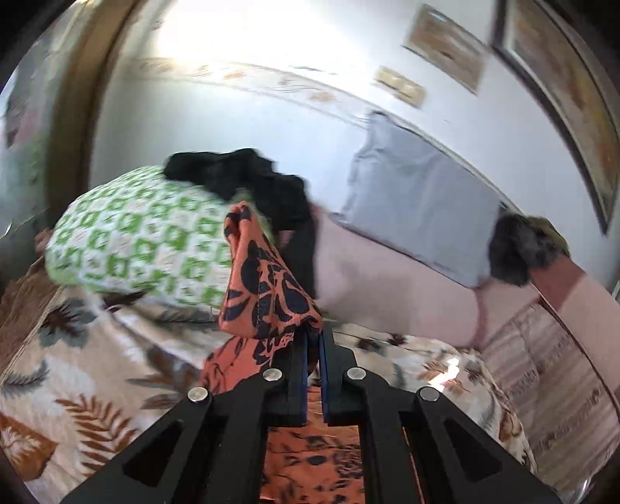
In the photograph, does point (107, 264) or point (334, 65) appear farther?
point (334, 65)

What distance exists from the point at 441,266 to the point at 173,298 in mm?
735

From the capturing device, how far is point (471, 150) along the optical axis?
640mm

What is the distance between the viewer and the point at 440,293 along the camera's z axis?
0.65 metres

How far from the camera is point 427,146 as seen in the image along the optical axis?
582 mm

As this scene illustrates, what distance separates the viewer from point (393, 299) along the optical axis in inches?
23.30

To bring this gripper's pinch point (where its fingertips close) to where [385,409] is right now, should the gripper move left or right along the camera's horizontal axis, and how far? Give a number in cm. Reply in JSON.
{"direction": "right", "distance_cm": 2.2}

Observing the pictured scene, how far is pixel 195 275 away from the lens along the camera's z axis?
0.36 m

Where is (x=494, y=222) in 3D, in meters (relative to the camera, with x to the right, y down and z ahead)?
(0.687, -0.162, 0.676)

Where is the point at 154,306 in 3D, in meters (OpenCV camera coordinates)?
(-0.293, 0.076, 0.376)

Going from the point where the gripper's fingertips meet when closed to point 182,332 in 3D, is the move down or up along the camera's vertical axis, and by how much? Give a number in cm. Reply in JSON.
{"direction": "down", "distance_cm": 8.1}

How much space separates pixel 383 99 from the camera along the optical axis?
0.59 m

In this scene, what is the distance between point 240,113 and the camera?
2.006 ft

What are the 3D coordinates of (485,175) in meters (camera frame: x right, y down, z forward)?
(0.673, -0.346, 0.676)

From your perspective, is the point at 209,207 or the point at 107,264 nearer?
the point at 107,264

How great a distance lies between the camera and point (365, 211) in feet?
2.03

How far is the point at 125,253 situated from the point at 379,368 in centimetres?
56.1

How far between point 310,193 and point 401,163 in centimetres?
29.9

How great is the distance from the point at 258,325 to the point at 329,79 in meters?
0.76

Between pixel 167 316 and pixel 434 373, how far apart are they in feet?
2.15

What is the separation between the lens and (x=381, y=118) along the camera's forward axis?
0.57 metres

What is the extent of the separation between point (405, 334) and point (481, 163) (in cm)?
69.0

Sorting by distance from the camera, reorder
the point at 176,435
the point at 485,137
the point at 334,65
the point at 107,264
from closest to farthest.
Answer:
the point at 176,435, the point at 107,264, the point at 334,65, the point at 485,137

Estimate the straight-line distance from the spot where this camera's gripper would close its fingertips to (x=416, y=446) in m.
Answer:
0.09

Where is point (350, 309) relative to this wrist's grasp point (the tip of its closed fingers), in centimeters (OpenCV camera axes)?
(10.1, 7.1, 44.2)

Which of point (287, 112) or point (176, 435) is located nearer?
point (176, 435)

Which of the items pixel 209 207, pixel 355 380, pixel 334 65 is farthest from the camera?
pixel 334 65
